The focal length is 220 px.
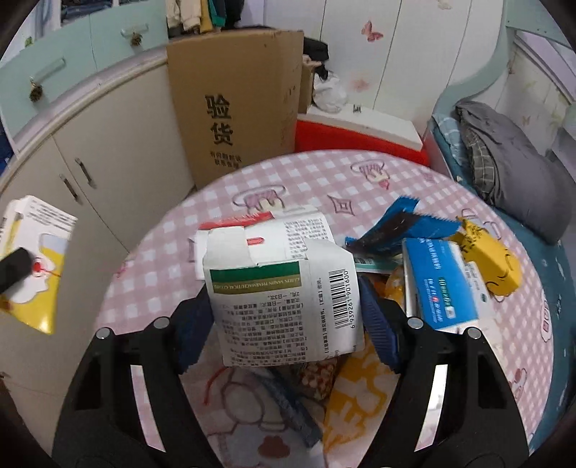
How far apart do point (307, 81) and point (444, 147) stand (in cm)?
79.0

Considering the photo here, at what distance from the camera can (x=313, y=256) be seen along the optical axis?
101mm

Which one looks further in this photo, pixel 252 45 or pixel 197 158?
pixel 197 158

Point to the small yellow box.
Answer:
(489, 259)

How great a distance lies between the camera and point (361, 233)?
0.20 m

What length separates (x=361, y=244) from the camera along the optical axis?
154 mm

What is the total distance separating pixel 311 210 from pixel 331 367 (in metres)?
0.13

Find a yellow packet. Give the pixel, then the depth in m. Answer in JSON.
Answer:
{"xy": [356, 396], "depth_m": 0.087}

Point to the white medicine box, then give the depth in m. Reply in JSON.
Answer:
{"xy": [284, 292], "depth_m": 0.096}

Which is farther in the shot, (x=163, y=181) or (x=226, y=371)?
(x=163, y=181)

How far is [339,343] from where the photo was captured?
0.313 ft

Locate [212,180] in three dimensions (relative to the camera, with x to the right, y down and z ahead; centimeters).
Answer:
(-36.9, -19.5, 101.0)

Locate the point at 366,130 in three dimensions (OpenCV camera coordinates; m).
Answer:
(0.393, -0.464, 1.014)

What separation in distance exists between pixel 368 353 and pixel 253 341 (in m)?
0.06

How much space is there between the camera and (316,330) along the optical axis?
9.5cm

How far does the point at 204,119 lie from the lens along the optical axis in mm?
751

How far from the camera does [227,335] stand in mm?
94

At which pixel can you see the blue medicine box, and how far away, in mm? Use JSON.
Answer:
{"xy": [442, 281], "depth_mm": 101}

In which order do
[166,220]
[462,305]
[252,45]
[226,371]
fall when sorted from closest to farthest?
[462,305] < [226,371] < [166,220] < [252,45]

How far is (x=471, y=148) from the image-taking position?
27.80 inches

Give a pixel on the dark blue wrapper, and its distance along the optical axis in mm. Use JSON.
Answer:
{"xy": [392, 226], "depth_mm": 117}

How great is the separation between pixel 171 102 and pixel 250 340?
952 millimetres
